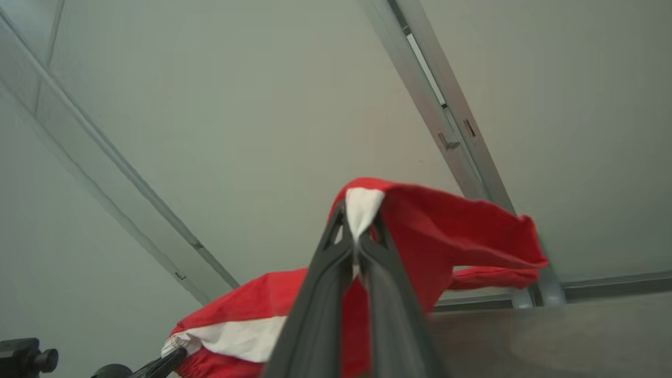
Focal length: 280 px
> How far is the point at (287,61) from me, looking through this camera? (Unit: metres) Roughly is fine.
0.51 m
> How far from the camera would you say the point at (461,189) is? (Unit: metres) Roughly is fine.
0.54 m
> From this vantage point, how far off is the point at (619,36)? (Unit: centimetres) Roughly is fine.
33 cm
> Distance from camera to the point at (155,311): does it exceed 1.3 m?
no
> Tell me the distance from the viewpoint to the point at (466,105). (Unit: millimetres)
455 mm
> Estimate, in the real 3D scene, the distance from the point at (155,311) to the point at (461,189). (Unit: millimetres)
1010 mm
